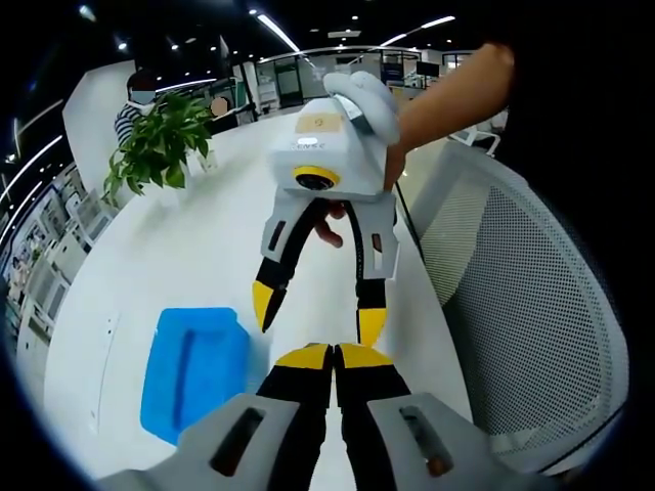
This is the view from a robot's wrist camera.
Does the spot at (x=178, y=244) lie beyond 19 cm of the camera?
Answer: yes
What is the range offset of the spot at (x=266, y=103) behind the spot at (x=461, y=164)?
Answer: 471.8 cm
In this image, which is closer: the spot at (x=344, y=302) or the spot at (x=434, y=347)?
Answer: the spot at (x=434, y=347)
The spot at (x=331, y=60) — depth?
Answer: 425.1 cm
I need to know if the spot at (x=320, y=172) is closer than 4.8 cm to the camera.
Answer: no
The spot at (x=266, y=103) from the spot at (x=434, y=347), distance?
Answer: 665.2 cm
